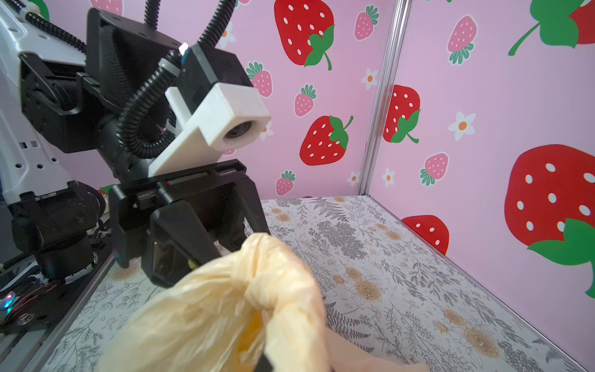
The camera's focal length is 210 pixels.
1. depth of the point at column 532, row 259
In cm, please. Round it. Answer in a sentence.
The point at column 532, row 259 has a depth from the camera of 38 centimetres.
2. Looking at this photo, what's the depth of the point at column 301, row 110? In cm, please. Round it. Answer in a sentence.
The point at column 301, row 110 sits 69 centimetres from the camera.
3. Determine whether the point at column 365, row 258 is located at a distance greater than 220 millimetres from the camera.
Yes
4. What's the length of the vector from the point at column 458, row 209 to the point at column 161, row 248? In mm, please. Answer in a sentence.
The straight-line distance between the point at column 458, row 209 and the point at column 161, row 248 is 614 millimetres.
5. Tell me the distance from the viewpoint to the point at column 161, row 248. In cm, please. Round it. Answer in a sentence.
In camera coordinates, the point at column 161, row 248 has a depth of 13 centimetres.
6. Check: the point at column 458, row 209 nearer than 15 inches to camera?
No
